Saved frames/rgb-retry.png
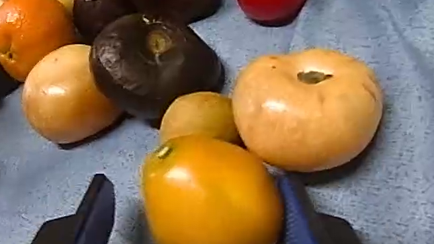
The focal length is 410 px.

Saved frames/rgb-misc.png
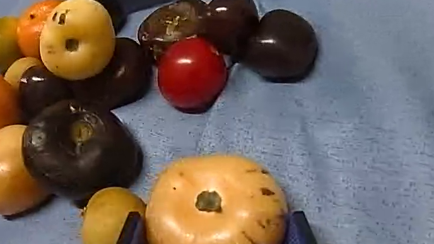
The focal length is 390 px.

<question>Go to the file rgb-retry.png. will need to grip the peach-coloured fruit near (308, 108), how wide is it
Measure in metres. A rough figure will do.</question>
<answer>0.04</answer>
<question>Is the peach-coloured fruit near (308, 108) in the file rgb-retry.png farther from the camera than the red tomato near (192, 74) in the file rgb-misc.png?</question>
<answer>No.</answer>
